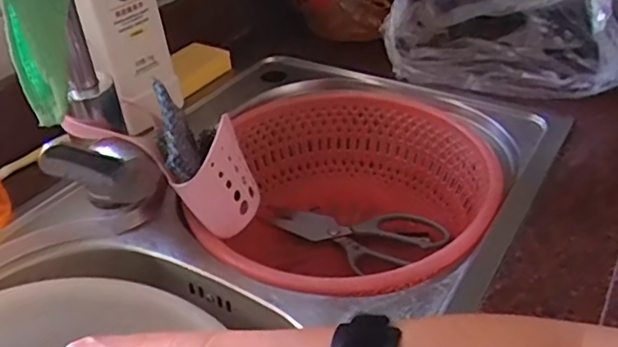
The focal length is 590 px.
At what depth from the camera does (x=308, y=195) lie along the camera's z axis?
2.425ft

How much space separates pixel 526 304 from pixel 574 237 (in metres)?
0.08

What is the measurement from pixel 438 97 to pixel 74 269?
43.5 cm

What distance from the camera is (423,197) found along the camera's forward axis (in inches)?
27.53

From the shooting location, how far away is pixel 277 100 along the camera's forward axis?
687 millimetres

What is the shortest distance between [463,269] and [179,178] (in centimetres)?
23.5

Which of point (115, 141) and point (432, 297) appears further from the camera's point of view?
point (115, 141)

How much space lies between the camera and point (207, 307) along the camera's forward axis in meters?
0.50

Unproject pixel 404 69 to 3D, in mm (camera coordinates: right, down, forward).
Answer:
(114, -123, 699)

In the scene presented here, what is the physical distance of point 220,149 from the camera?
49.7cm

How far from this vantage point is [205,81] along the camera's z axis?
2.475 ft

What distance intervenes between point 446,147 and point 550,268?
24.1 centimetres

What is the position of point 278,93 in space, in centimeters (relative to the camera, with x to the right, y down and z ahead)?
(-3.6, -9.2, 67.6)

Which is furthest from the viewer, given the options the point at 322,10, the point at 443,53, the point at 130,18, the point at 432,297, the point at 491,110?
the point at 322,10

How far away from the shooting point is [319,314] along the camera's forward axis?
0.44m

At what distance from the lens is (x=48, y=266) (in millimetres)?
524

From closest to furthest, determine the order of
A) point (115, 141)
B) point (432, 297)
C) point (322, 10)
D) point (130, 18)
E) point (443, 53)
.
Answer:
point (432, 297) < point (115, 141) < point (130, 18) < point (443, 53) < point (322, 10)

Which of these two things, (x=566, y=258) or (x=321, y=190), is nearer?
(x=566, y=258)

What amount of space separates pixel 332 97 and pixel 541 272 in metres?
0.34

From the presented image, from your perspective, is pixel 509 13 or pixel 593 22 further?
pixel 509 13

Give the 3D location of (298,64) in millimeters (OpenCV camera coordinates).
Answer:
(-14, -142, 767)

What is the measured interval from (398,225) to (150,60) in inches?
12.54

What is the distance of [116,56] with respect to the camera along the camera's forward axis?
1.904ft
